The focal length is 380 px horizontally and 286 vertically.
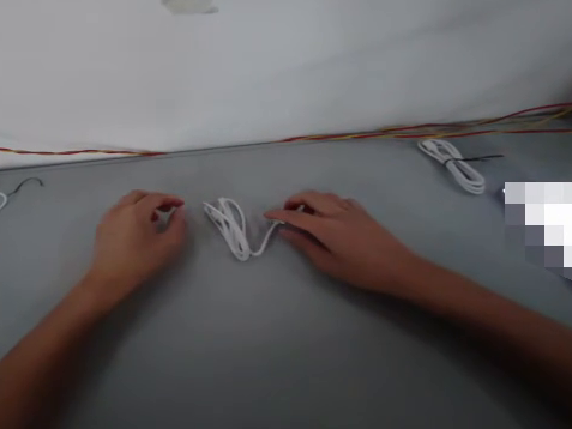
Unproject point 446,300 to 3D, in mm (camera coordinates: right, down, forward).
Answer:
(116, 80, 379)

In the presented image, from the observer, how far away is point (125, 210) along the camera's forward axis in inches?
14.06

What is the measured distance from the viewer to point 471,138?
0.558 meters

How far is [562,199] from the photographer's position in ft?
2.095

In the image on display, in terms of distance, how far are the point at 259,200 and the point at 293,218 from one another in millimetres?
86

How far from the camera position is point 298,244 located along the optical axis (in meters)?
0.436

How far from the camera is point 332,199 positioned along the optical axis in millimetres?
430

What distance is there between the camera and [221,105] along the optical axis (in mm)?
476

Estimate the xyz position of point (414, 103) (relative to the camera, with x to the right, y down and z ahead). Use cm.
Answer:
(16.4, -19.2, 53.0)

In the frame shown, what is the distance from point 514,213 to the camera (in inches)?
19.39

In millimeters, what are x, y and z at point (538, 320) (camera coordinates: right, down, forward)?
(175, 92, 382)

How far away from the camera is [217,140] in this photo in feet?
1.731

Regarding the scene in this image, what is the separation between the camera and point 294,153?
566 mm
